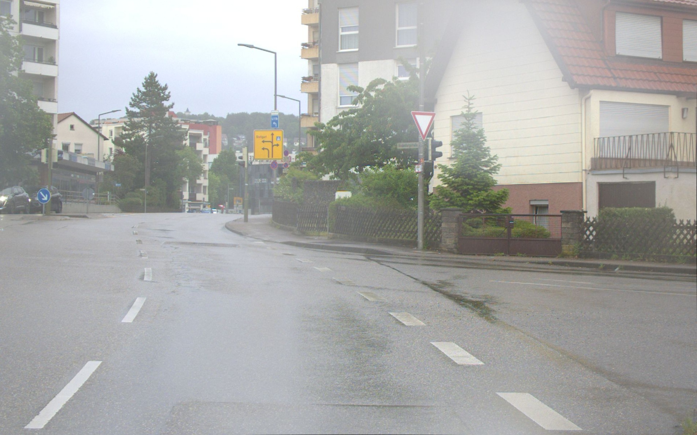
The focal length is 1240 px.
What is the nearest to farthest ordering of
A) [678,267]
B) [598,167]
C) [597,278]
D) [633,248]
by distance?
[597,278], [678,267], [633,248], [598,167]

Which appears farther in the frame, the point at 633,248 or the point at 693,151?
the point at 693,151

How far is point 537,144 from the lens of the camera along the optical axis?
34.7 meters

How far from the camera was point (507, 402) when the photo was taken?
917cm

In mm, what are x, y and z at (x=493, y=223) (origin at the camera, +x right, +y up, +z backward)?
(3766, -261, -31815)

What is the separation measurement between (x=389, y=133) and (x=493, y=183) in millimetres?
10488

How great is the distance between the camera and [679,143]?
3376 centimetres

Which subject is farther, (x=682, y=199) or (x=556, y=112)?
(x=556, y=112)

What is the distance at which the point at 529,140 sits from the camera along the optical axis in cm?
3506

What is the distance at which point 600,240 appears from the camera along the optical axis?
1283 inches

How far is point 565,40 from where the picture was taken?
109 feet

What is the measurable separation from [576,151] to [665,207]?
424cm

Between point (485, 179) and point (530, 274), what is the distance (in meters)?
8.90

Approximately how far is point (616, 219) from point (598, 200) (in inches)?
142

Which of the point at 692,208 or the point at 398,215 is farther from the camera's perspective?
the point at 398,215

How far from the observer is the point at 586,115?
108ft

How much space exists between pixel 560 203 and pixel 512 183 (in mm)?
2226

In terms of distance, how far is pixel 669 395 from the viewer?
9.82 m

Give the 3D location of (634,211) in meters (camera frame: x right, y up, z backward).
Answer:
(6.67, 0.03, -28.85)

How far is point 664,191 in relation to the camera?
100ft

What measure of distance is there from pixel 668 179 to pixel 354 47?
36273 millimetres

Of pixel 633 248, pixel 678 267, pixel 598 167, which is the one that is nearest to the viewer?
pixel 678 267

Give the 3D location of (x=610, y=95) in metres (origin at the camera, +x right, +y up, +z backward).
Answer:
(6.93, 3.08, -32.62)
